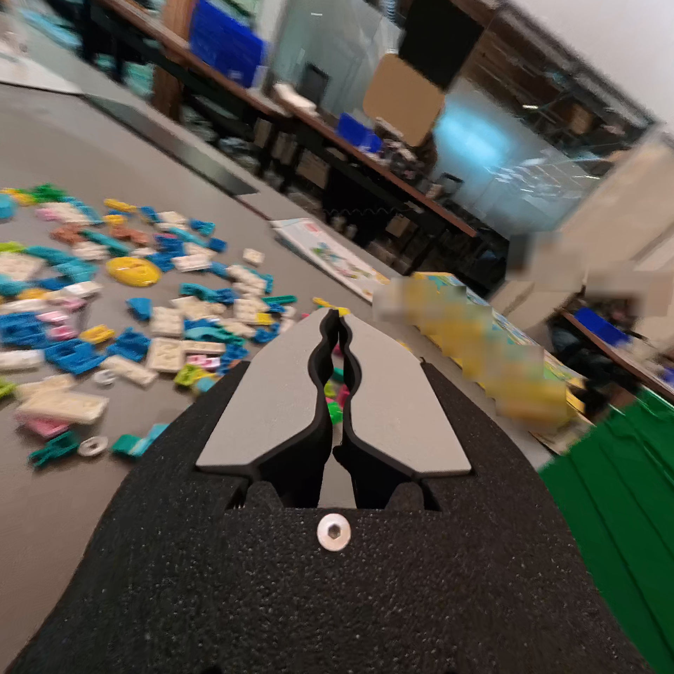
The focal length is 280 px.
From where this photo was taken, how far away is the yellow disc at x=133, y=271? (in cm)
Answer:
Around 20.3 centimeters.
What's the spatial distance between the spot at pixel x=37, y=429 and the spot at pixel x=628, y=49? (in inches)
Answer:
175.7 inches or so.
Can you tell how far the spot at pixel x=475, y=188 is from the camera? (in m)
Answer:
3.317 meters or so.
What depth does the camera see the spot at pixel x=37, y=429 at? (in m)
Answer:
The spot at pixel x=37, y=429 sits about 0.116 meters away.
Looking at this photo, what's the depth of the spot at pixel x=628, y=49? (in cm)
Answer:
Roughly 251.8 centimeters from the viewpoint.
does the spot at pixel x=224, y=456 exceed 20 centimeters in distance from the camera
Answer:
no
